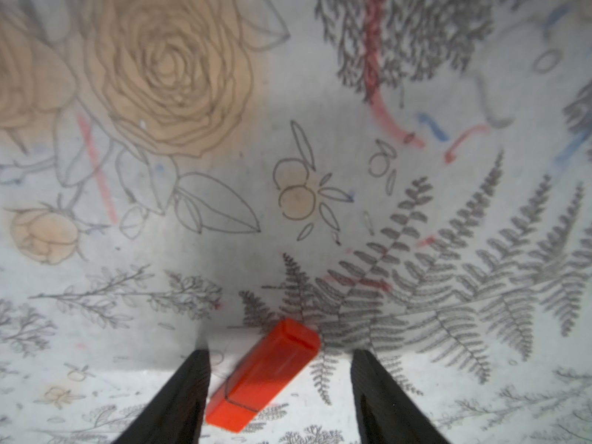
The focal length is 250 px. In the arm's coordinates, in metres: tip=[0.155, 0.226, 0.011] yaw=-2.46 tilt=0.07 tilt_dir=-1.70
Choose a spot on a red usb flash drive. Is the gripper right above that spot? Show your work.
Red usb flash drive: pixel (282, 353)
Spot straight below the gripper: (282, 363)
Gap right in the image ≈ 0.000 m
Gap up in the image ≈ 0.009 m
Image right, in the arm's axes = (cos(yaw), sin(yaw)) = (cos(-2.46), sin(-2.46)) = (-0.777, -0.630)
Image up, in the arm's axes = (-sin(yaw), cos(yaw)) = (0.630, -0.777)
Move = gap right * image right + gap up * image up = 0.000 * (-0.777, -0.630) + 0.009 * (0.630, -0.777) = (0.006, -0.007) m
Target = tip + move = (0.155, 0.226) + (0.006, -0.007) = (0.161, 0.219) m
Distance to move = sqrt(0.006^2 + (-0.007)^2) = 0.009 m
Lined up (within 0.02 m)? 0.009 < 0.02, so yes
